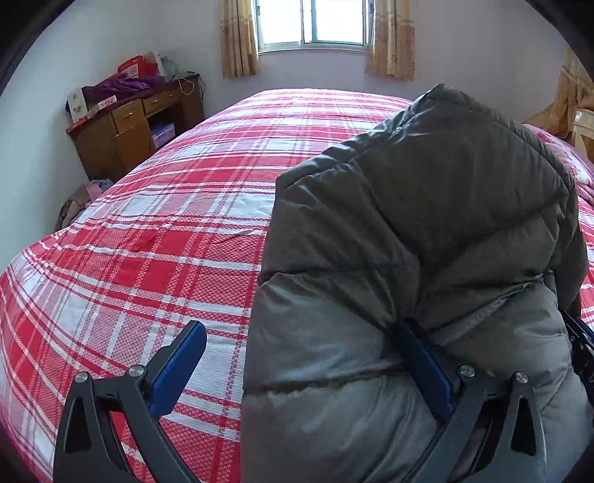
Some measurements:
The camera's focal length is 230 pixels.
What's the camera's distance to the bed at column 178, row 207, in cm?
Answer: 21.0
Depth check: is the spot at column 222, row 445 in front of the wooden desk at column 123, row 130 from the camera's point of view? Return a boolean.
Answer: true
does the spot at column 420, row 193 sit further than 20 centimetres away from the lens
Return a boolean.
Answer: false
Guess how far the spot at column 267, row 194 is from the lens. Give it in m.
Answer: 0.222
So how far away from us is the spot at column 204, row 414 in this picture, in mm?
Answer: 94
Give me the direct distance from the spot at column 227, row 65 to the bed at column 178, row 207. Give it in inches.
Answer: 68.9
